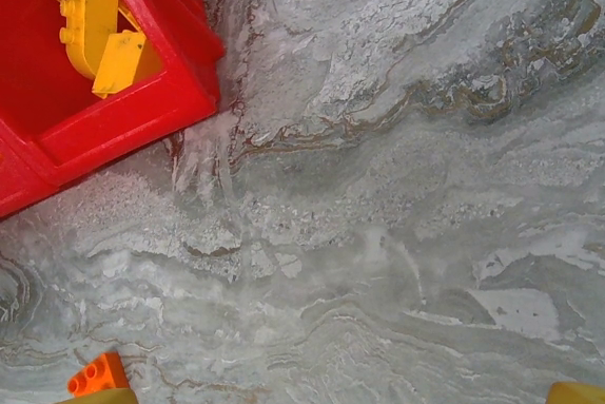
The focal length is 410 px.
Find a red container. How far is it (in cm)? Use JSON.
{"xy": [117, 117], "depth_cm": 22.0}
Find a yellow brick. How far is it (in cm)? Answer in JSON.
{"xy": [100, 40], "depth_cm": 25.6}
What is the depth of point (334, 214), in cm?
20.8
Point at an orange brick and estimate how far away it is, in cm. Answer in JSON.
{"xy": [98, 372], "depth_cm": 23.2}
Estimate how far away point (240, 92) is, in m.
0.245
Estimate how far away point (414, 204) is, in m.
0.193
